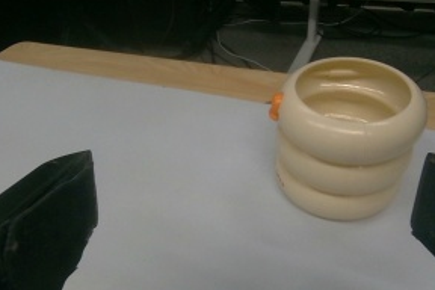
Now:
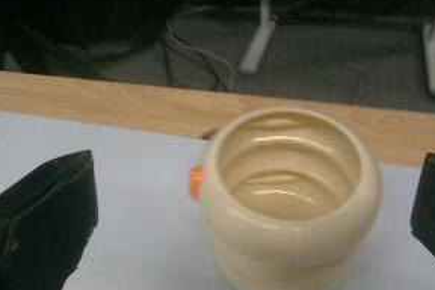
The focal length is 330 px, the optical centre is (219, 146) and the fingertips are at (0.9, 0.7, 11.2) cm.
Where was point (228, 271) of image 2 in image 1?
[291, 185]
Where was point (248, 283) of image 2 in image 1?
[308, 192]
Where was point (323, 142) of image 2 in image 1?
[377, 88]
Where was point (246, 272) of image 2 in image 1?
[308, 177]
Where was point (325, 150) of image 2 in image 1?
[379, 96]
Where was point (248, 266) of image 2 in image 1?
[312, 170]
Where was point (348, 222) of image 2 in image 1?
[398, 130]
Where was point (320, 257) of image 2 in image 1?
[374, 158]
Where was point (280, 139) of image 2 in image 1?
[341, 87]
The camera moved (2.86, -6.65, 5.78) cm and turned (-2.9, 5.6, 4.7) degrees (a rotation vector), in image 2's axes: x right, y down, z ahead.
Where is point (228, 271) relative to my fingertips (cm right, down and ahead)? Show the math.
In image 1: (291, 185)
Lens distortion: small
Without the rotation = (291, 185) rotated by (2.9, -5.6, -4.7) degrees = (260, 163)
Shift in y = 163 - 271 = -108 px
Pixels from centre = 163 - 146 = 17 px
Depth = (focal length * move down - pixels from centre * move ahead) / shift = (330 * (-6.65) - 17 * 5.78) / (-108) = (-2194.5 - 98.26) / (-108) = -2292.76 / (-108) = 21.2 cm
Right of the camera = (x - centre x) * depth / focal length = (228 - 219) * 21.2 / 330 = 0.6 cm
Down from the camera = (y - centre y) * depth / focal length = (271 - 146) * 21.2 / 330 = 8.0 cm
Offset = (right, down, depth) - fingertips = (0.6, 8.0, 21.2) - (0.9, 0.7, 11.2) = (-0.3, 7.3, 10.0) cm
Would the fingertips close on that exact spot? no
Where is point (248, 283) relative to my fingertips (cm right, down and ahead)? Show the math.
In image 1: (308, 192)
Lens distortion: small
Without the rotation = (308, 192) rotated by (2.9, -5.6, -4.7) degrees = (277, 168)
Shift in y = 168 - 283 = -115 px
Pixels from centre = 168 - 146 = 22 px
Depth = (focal length * move down - pixels from centre * move ahead) / shift = (330 * (-6.65) - 22 * 5.78) / (-115) = (-2194.5 - 127.16) / (-115) = -2321.66 / (-115) = 20.2 cm
Right of the camera = (x - centre x) * depth / focal length = (248 - 219) * 20.2 / 330 = 1.8 cm
Down from the camera = (y - centre y) * depth / focal length = (283 - 146) * 20.2 / 330 = 8.4 cm
Offset = (right, down, depth) - fingertips = (1.8, 8.4, 20.2) - (0.9, 0.7, 11.2) = (0.9, 7.7, 9.0) cm
Would the fingertips close on that exact spot? no
